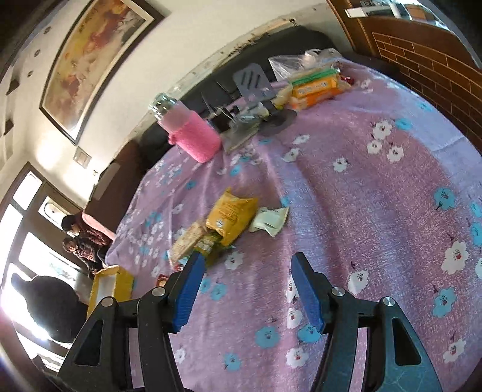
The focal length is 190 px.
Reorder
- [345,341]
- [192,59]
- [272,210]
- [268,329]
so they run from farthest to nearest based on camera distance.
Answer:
[192,59] > [272,210] > [268,329] > [345,341]

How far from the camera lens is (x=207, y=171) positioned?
370 mm

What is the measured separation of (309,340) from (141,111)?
2.01 metres

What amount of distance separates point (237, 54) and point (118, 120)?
1.38 meters

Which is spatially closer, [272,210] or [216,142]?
[272,210]

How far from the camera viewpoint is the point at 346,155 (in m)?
0.19

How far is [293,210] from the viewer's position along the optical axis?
7.18 inches

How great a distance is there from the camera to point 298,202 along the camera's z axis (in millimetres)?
190

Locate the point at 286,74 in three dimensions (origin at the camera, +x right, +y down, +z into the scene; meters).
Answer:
(0.208, -0.668, 0.740)

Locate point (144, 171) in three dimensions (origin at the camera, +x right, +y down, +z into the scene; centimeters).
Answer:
(-100.8, -35.2, 162.1)

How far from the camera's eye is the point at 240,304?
0.17 m

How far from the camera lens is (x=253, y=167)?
0.28 m

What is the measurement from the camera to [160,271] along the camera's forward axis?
0.29 metres

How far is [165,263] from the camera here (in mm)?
289

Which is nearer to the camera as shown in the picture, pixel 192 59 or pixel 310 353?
pixel 310 353

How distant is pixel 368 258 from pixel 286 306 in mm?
81

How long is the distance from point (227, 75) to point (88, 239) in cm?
248.6
